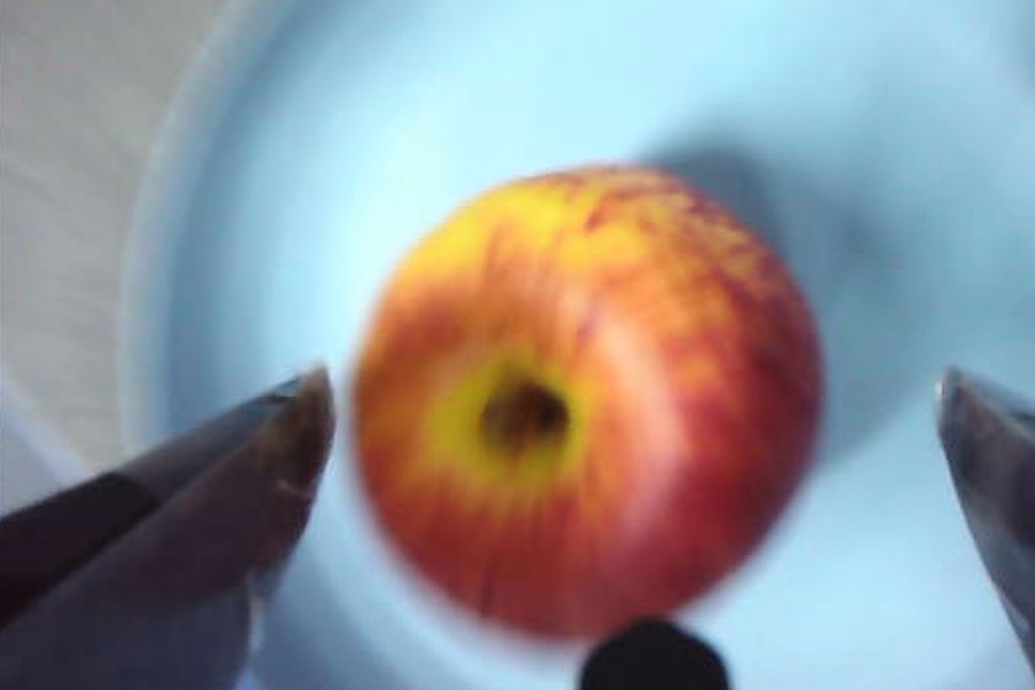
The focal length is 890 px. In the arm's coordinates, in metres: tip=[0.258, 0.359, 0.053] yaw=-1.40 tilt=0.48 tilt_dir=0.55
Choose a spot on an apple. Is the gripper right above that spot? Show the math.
Apple: pixel (587, 389)
Spot straight below the gripper: (639, 391)
Error right in the picture ≈ 0.000 m
Error up in the picture ≈ 0.003 m
Picture right, in the arm's axes = (cos(yaw), sin(yaw)) = (cos(-1.40), sin(-1.40)) = (0.170, -0.985)
Picture up, in the arm's axes = (-sin(yaw), cos(yaw)) = (0.985, 0.170)
Move = error right × picture right + error up × picture up = 0.000 × (0.170, -0.985) + 0.003 × (0.985, 0.170) = (0.003, 0.001) m
Goal = tip + move = (0.258, 0.359) + (0.003, 0.001) = (0.261, 0.360) m
Distance to move = √(0.003² + 0.001²) = 0.003 m
Lined up (within 0.02 m)? 0.003 < 0.02, so yes
